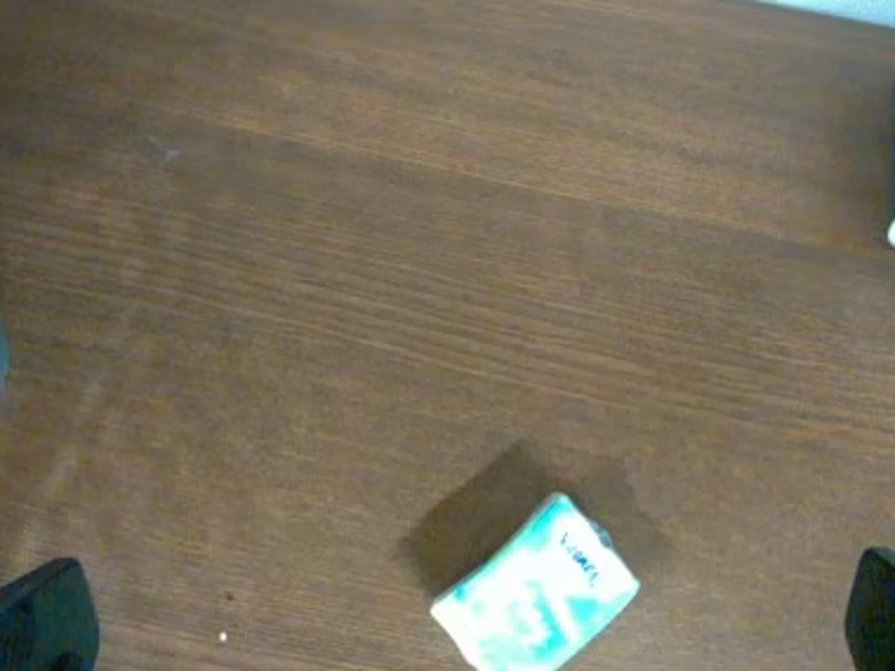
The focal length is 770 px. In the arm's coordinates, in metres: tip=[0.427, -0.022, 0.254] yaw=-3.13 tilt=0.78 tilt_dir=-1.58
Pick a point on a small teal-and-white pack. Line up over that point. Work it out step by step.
Small teal-and-white pack: pixel (547, 594)
Where the gripper would land: (460, 587)
Error right in the picture ≈ 0.036 m
Error up in the picture ≈ -0.002 m
Picture right, in the arm's axes = (cos(yaw), sin(yaw)) = (cos(-3.13), sin(-3.13)) = (-1.000, -0.012)
Picture up, in the arm's axes = (-sin(yaw), cos(yaw)) = (0.012, -1.000)
Move = error right × picture right + error up × picture up = 0.036 × (-1.000, -0.012) + (-0.002) × (0.012, -1.000) = (-0.036, 0.002) m
Target = tip + move = (0.427, -0.022) + (-0.036, 0.002) = (0.391, -0.020) m
Distance to move = √((-0.036)² + 0.002²) = 0.036 m
Lined up already (within 0.02 m)? 0.036 ≥ 0.02, so no
